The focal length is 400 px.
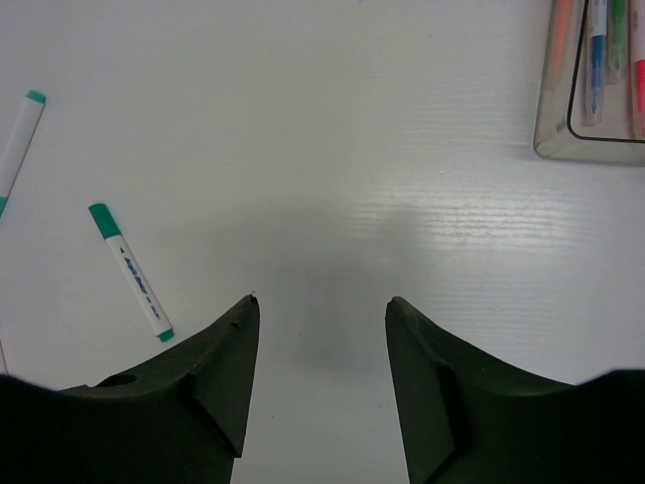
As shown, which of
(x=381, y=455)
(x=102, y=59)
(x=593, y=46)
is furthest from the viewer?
(x=102, y=59)

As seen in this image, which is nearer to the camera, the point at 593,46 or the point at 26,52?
the point at 593,46

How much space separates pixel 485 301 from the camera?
0.890ft

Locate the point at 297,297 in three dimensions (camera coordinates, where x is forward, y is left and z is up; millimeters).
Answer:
(294, 24, -38)

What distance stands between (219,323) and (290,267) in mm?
182

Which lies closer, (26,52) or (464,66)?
(464,66)

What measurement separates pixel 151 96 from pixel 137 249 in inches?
4.76

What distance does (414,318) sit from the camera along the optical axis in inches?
4.64

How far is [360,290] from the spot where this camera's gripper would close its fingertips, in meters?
0.140

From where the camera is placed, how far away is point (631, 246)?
25.5 cm

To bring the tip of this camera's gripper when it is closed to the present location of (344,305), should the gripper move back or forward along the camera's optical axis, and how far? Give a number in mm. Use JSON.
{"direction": "forward", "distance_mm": 139}

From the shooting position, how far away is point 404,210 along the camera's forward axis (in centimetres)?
27.8

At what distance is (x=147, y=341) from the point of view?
0.317 meters

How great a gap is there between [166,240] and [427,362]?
27.0cm

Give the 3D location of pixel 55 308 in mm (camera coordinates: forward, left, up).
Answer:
(330, 230, -51)

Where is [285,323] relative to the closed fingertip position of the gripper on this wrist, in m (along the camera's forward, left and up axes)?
(0.147, 0.030, -0.035)

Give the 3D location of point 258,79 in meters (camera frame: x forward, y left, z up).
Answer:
(0.292, 0.053, 0.124)

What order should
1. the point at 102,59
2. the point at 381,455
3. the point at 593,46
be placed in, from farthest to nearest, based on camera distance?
the point at 102,59 → the point at 381,455 → the point at 593,46

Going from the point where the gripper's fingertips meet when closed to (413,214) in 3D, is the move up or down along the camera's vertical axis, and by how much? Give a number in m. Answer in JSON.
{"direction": "up", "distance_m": 0.044}

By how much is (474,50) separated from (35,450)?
0.302 m

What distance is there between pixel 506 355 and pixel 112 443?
270mm

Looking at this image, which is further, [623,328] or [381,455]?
[381,455]

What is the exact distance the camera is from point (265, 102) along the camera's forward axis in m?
0.292

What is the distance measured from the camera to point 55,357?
1.089ft

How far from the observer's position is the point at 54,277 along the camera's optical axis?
0.329 meters

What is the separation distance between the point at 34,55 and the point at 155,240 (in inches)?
7.33

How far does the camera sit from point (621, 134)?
249mm
